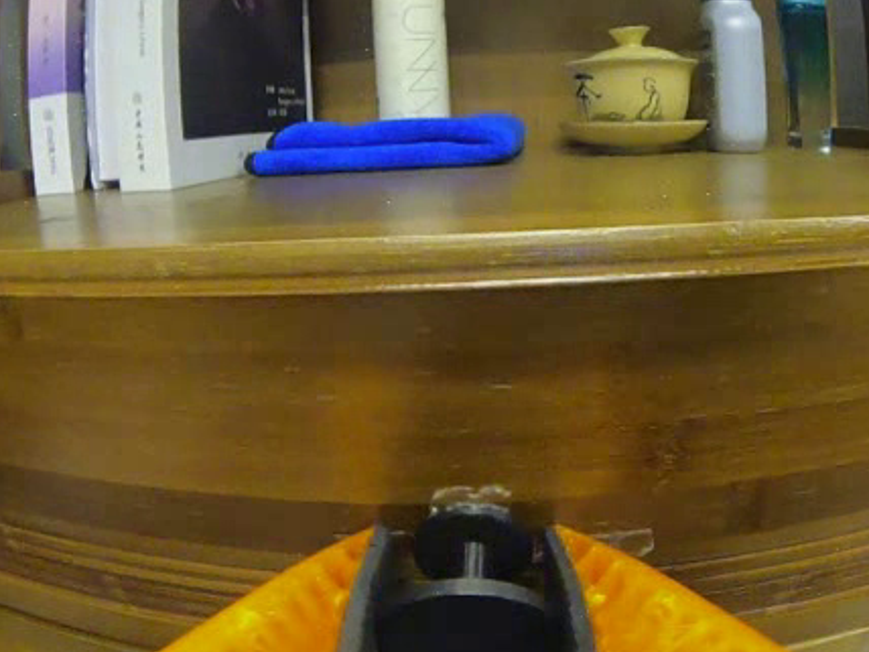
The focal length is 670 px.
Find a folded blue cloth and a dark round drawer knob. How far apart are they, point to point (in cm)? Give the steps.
Folded blue cloth: pixel (386, 145), depth ≈ 33.4 cm
Dark round drawer knob: pixel (468, 612), depth ≈ 10.3 cm
Gap across the image ≈ 14.3 cm
Depth gap = 33.4 - 10.3 = 23.1 cm
Straight-line distance = sqrt(gap across the image^2 + depth gap^2) = sqrt(14.3^2 + 23.1^2) = 27.2 cm
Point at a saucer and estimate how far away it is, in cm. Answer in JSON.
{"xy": [638, 139], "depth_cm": 35.7}
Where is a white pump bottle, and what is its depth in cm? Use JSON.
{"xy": [409, 7], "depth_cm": 36.5}
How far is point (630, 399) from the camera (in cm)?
13.1
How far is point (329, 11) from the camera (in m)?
0.463
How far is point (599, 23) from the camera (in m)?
0.465
